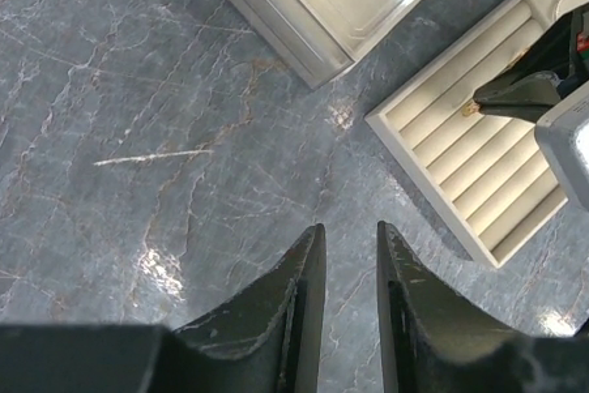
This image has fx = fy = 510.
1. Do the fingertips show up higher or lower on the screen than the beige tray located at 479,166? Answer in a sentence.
In the photo, the fingertips appear lower than the beige tray located at 479,166.
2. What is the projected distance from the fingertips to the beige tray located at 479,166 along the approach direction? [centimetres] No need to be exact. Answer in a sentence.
The axial distance from the jaws to the beige tray located at 479,166 is 15 centimetres.
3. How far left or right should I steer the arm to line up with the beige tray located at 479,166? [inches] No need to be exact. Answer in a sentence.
The lateral shift required before the jaws line up with the beige tray located at 479,166 is 3 inches to the right.
